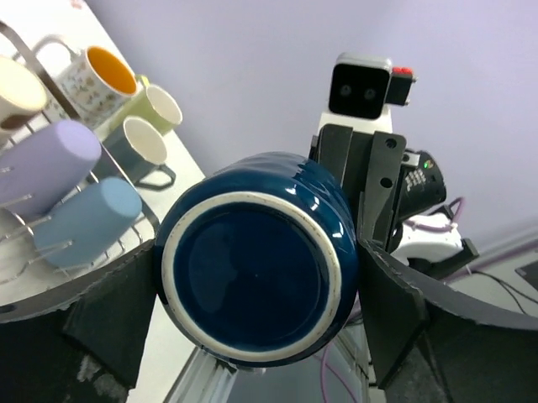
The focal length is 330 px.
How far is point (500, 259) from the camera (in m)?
0.78
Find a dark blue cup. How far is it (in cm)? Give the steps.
Position in the image: (256, 262)
Endpoints: (158, 282), (355, 242)
Size in pixels = √((355 − 158)² + (282 − 242)²) = 201 px
True size ≈ 7.8 cm
Depth = focal length × true size / size in pixels = 330 × 7.8 / 201 = 12.8 cm
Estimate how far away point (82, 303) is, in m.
0.08
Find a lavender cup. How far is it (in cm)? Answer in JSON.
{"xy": [53, 159], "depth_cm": 33.0}
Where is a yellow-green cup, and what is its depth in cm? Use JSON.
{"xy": [154, 105], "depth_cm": 57.8}
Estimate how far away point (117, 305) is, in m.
0.10
